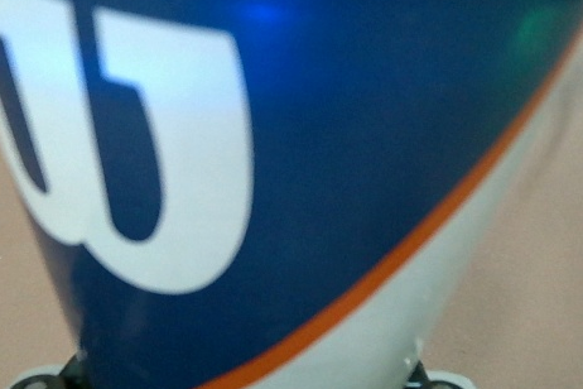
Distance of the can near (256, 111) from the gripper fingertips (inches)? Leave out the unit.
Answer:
5.1
